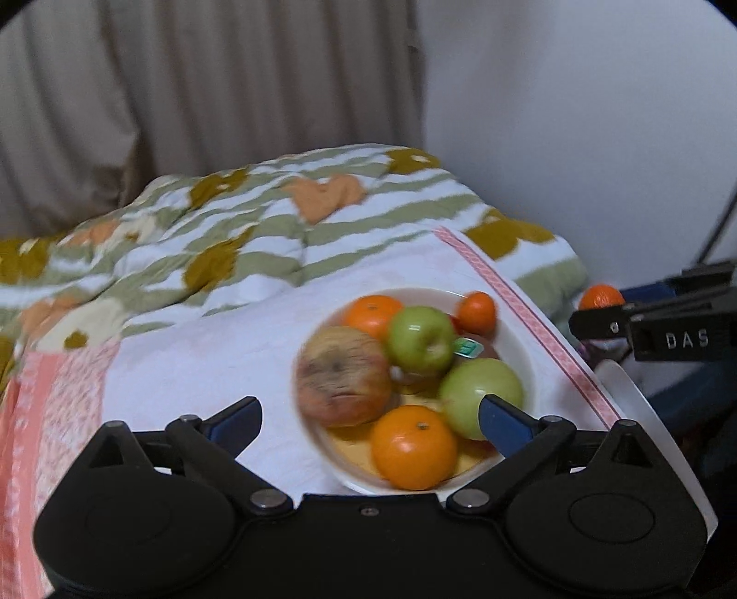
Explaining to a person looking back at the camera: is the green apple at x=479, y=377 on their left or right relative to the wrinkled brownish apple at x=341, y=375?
left

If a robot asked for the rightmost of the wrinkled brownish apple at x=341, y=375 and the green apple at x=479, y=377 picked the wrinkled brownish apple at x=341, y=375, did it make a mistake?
yes

